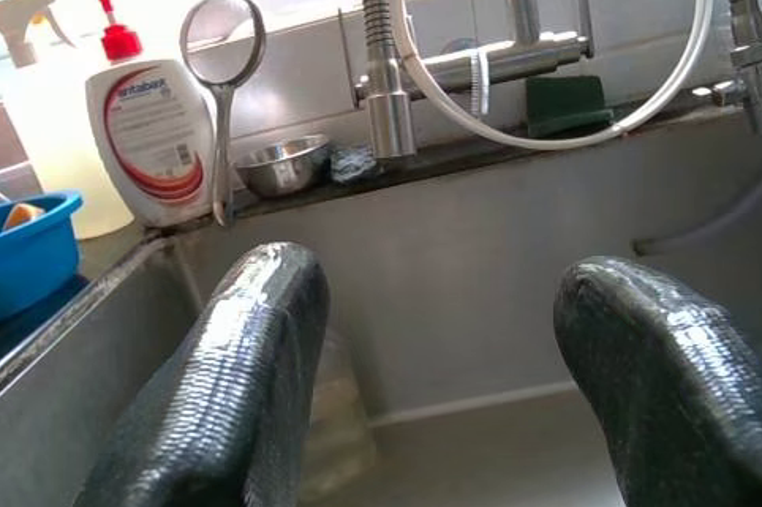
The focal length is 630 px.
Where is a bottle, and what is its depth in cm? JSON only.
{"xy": [150, 116], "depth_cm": 49.6}
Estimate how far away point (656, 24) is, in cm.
51.8
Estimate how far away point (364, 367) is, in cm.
56.5
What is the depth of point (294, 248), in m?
0.096
